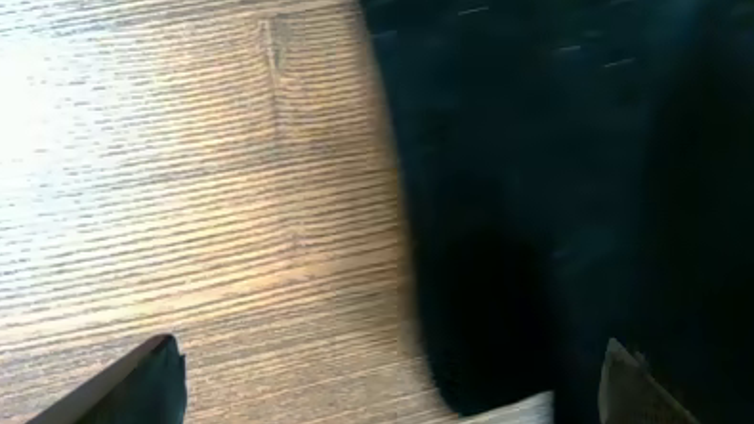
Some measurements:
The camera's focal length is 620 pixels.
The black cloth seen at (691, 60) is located 20.4 centimetres from the end effector's fingertips.
